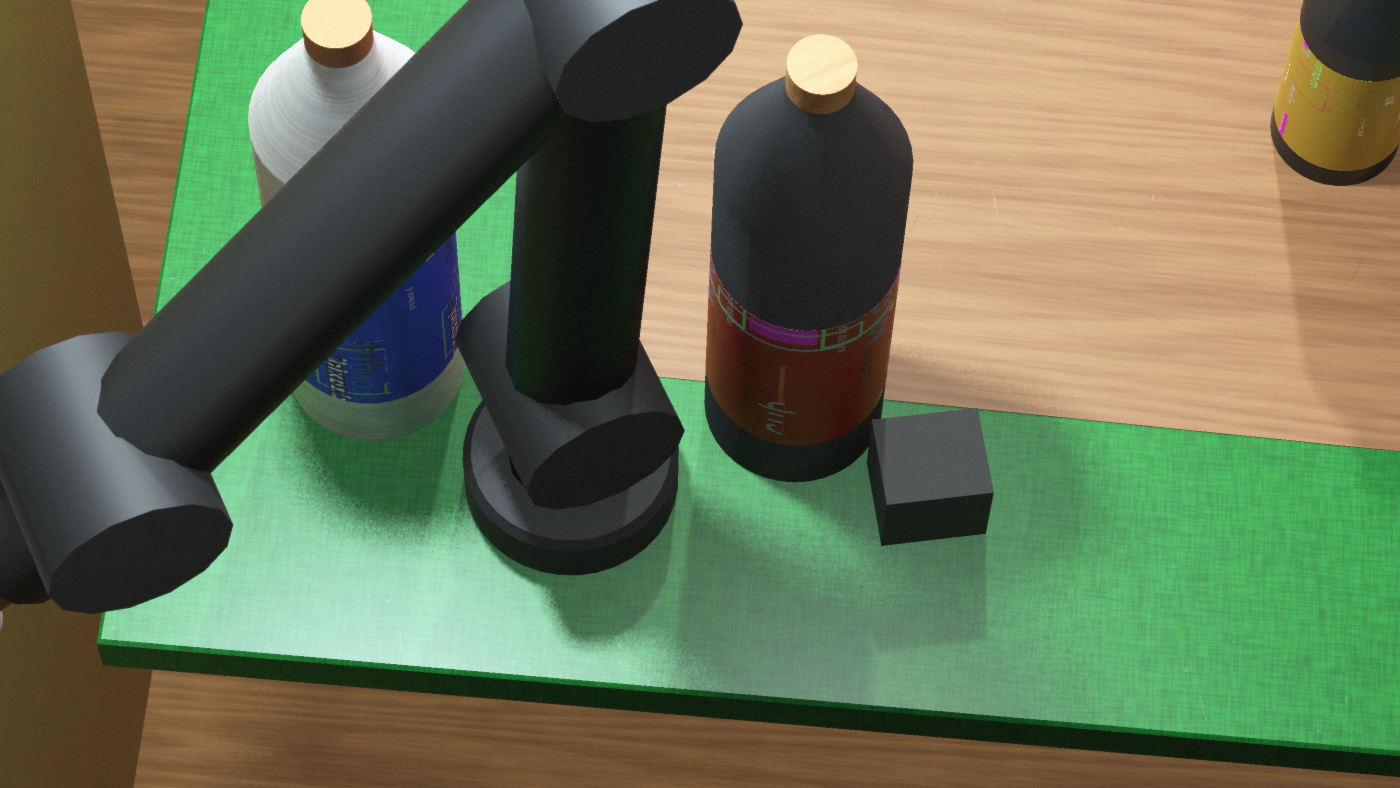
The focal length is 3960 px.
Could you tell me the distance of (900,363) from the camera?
1966 mm

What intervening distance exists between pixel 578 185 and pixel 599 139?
0.121ft

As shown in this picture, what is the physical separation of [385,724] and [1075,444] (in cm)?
104.4

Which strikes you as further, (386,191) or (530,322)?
(530,322)

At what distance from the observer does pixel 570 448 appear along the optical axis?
1.797m

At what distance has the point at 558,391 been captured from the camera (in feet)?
5.863

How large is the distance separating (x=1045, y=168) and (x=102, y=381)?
0.603 m

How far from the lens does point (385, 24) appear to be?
6.736 feet

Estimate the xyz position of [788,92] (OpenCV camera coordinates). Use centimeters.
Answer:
(3.8, -12.8, 168.8)

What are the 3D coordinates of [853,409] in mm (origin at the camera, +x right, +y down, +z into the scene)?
(73, 7, 1884)

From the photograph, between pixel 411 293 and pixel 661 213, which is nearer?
pixel 411 293

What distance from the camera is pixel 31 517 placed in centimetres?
159.2

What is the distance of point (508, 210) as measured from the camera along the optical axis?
2.003 m

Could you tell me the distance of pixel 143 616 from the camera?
6.218 ft

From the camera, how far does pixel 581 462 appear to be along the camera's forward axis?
1.815m

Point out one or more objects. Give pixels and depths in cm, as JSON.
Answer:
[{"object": "block", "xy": [929, 476], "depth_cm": 188.7}]

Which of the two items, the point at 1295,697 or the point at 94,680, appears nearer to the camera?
the point at 1295,697

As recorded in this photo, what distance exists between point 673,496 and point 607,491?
0.214ft
